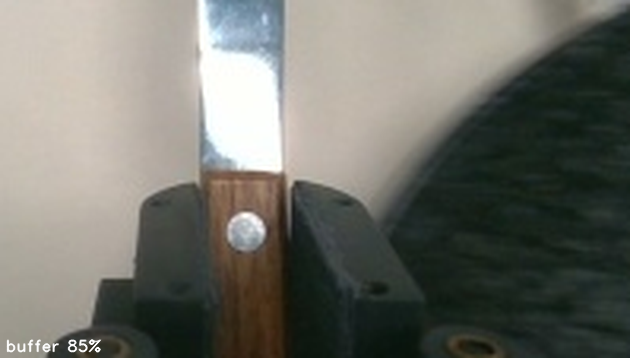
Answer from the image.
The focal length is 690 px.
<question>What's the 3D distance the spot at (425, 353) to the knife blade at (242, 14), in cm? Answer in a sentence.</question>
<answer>The distance separating the spot at (425, 353) and the knife blade at (242, 14) is roughly 5.0 cm.</answer>
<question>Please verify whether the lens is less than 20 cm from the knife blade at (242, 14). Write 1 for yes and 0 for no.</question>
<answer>1</answer>
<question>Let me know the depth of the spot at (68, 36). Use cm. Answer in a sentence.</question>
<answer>The camera sees the spot at (68, 36) at a depth of 15.8 cm.</answer>
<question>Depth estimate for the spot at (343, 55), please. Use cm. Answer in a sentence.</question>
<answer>From where the picture was taken, the spot at (343, 55) is about 15.9 cm away.</answer>
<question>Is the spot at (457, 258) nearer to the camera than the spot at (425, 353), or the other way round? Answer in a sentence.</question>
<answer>Of the spot at (425, 353) and the spot at (457, 258), nearest the camera position is the spot at (425, 353).</answer>
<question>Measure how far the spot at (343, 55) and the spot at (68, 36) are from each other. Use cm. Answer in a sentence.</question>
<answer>The real-world distance between the spot at (343, 55) and the spot at (68, 36) is approximately 6.5 cm.</answer>
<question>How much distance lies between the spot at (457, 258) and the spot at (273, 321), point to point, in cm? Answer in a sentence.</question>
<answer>The segment joining the spot at (457, 258) and the spot at (273, 321) has a length of 4.8 cm.</answer>
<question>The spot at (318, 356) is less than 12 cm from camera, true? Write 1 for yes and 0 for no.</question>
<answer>1</answer>
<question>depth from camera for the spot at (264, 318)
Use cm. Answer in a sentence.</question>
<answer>The distance between the lens and the spot at (264, 318) is 9.2 cm.</answer>
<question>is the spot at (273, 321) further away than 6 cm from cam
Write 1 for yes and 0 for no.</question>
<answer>1</answer>
